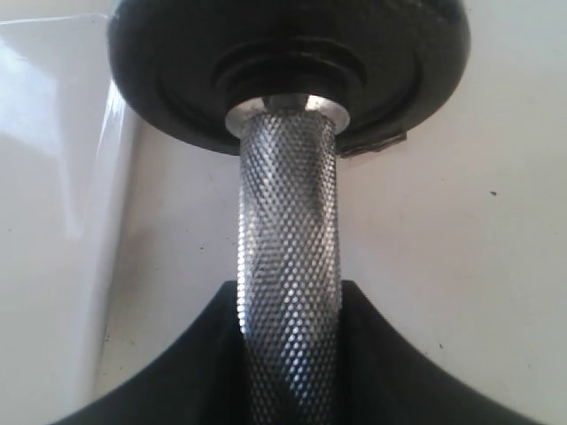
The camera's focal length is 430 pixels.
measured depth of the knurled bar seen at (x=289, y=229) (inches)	3.6
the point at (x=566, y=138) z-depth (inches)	6.0
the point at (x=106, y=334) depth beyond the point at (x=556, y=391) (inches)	1.2
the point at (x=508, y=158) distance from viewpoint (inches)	6.1
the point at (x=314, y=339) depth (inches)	3.4
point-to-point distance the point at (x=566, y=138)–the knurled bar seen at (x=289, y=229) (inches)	4.6
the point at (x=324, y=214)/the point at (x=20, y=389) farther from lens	point at (x=20, y=389)
